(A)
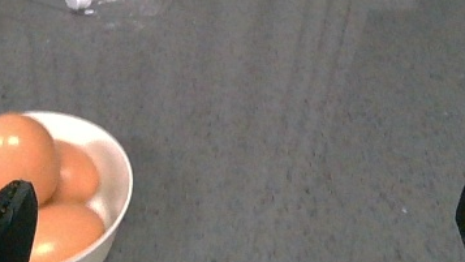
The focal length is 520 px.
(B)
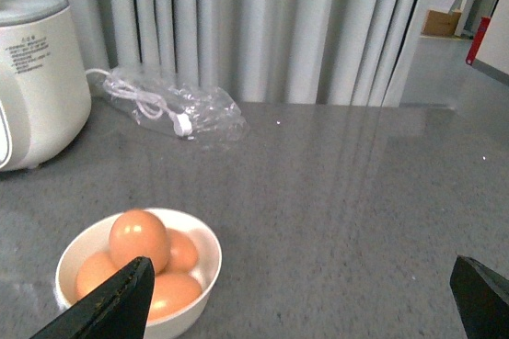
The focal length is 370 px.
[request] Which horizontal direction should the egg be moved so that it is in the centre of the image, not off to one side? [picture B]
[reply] Right
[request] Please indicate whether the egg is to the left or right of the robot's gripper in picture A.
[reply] Left
